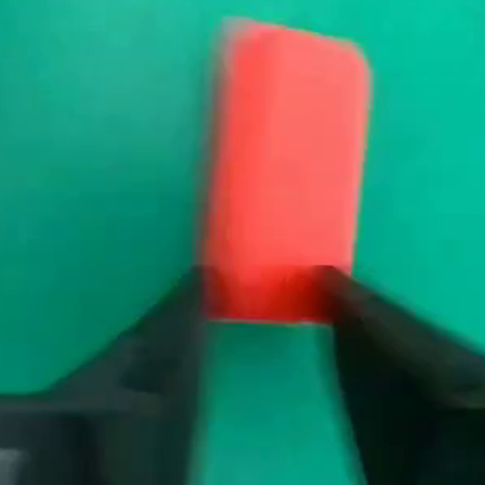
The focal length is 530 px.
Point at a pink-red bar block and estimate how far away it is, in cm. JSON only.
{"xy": [283, 170], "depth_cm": 10.6}
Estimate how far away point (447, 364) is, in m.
0.064
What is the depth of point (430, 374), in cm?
6.2
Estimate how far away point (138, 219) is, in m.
0.111
